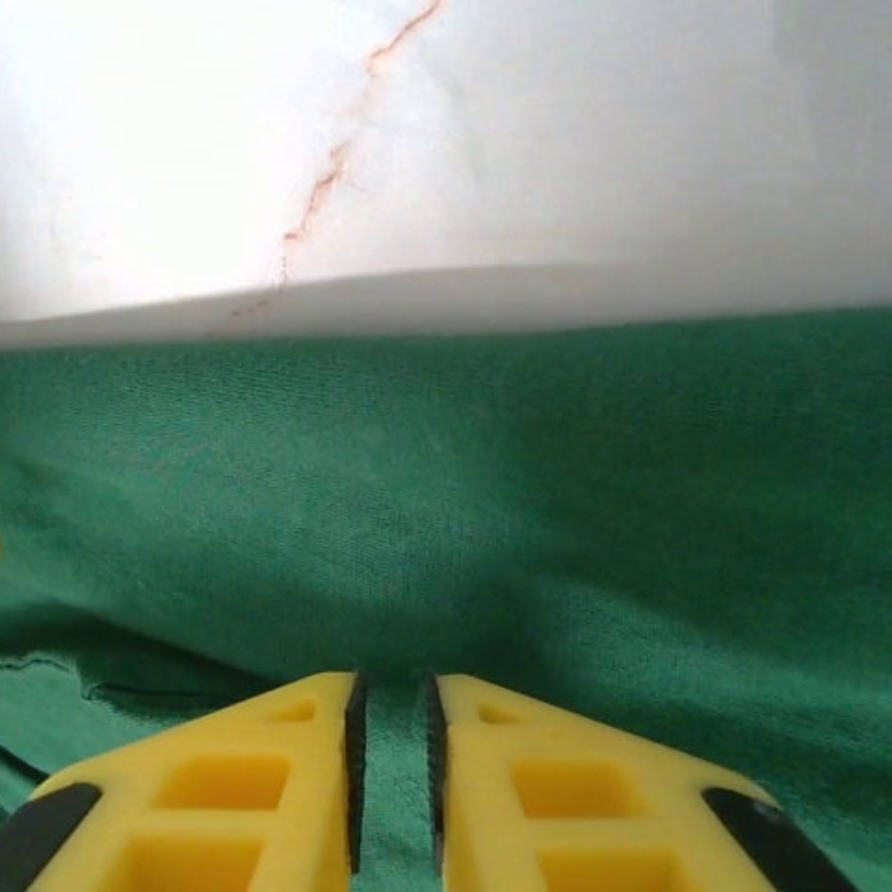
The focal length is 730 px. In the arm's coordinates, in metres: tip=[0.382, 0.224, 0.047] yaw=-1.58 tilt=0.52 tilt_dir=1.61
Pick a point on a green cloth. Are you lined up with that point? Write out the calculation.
Green cloth: at (539, 504)
Going straight down, the gripper lands at: (469, 608)
Gap right in the image ≈ 0.010 m
Gap up in the image ≈ 0.021 m
Image right, in the arm's axes = (cos(yaw), sin(yaw)) = (cos(-1.58), sin(-1.58)) = (-0.009, -1.000)
Image up, in the arm's axes = (-sin(yaw), cos(yaw)) = (1.000, -0.009)
Move = gap right × image right + gap up × image up = 0.010 × (-0.009, -1.000) + 0.021 × (1.000, -0.009) = (0.021, -0.010) m
Goal = tip + move = (0.382, 0.224) + (0.021, -0.010) = (0.403, 0.214) m
Distance to move = √(0.021² + (-0.010)²) = 0.023 m
Lined up (within 0.02 m)? 0.023 ≥ 0.02, so no
